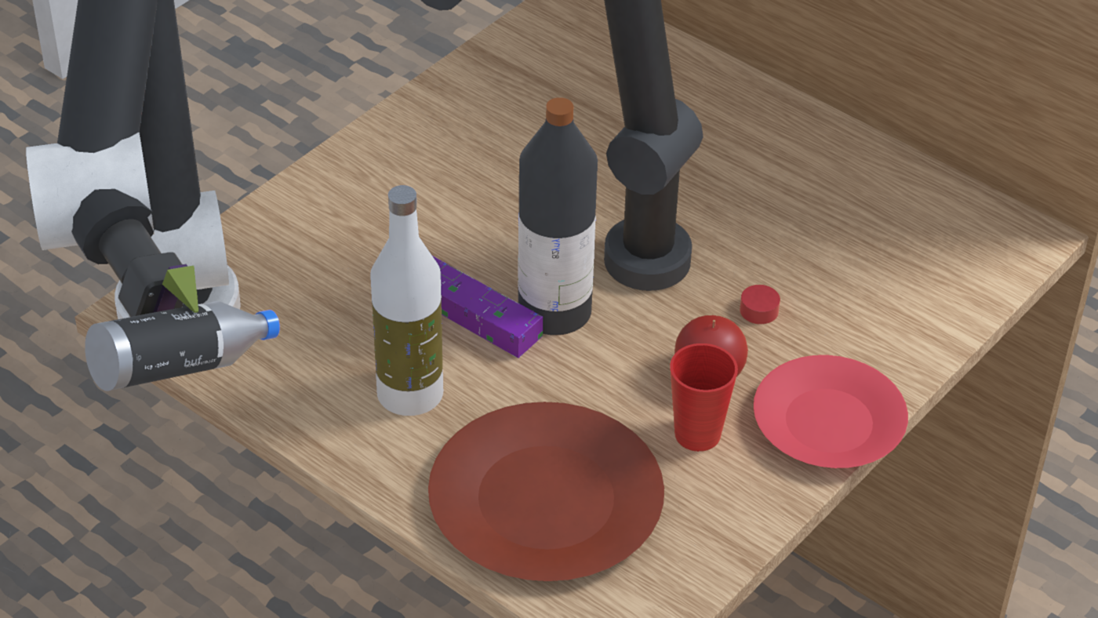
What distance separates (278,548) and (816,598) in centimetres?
84.9

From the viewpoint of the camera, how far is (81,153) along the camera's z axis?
2349 millimetres

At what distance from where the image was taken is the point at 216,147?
4.222 metres

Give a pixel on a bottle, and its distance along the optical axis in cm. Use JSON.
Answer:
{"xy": [557, 222], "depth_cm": 250.0}

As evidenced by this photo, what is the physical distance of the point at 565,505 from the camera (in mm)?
2434

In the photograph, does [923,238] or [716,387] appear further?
[923,238]

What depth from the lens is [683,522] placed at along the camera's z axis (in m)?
2.424

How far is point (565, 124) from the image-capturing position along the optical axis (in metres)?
2.439

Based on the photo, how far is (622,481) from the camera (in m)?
2.455

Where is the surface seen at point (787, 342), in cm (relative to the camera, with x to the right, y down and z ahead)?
(28.0, 3.9, 262.4)

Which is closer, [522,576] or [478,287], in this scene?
[522,576]

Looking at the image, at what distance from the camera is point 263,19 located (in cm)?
450.5

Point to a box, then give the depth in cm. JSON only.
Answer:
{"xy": [488, 312], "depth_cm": 260.2}

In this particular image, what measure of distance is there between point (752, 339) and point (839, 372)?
11.7 centimetres

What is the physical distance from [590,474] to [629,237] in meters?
0.337

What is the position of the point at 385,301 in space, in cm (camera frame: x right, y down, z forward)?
(-17.7, -0.8, 241.2)

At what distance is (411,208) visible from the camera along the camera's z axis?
234.5 cm

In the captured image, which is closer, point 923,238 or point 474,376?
point 474,376

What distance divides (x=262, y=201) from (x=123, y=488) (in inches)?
38.86
